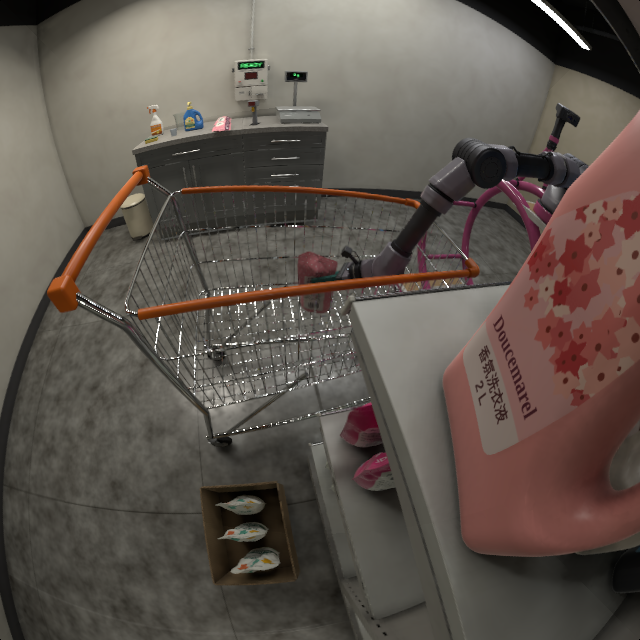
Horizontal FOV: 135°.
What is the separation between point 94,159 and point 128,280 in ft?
4.429

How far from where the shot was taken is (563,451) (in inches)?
3.37

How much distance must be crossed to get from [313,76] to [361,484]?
265.6 centimetres

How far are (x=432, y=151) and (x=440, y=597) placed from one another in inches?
128.56

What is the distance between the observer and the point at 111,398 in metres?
1.139

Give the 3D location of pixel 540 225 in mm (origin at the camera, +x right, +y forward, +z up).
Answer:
(710, 637, 304)

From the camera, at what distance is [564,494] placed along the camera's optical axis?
0.082 metres

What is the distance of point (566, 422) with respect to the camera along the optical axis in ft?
0.285

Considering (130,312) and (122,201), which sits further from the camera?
(122,201)

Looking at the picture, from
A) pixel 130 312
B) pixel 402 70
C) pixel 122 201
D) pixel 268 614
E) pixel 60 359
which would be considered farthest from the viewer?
pixel 402 70

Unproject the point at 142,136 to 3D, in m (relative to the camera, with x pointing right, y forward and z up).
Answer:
(-1.553, 1.637, 1.605)

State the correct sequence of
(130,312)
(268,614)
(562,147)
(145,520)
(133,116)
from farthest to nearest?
(562,147)
(133,116)
(145,520)
(268,614)
(130,312)

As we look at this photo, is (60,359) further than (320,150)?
No

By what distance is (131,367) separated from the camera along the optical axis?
1.275m

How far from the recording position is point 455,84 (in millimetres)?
1760

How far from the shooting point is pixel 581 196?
0.261 ft

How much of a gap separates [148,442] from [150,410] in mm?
171

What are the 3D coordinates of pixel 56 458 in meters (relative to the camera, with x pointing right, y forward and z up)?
(-1.445, 0.843, -0.759)

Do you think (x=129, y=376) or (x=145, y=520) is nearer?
(x=145, y=520)

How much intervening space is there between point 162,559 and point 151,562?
0.064 m

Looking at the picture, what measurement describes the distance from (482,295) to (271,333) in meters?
1.286

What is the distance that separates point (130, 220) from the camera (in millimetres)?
1861

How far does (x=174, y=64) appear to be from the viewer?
1246 millimetres
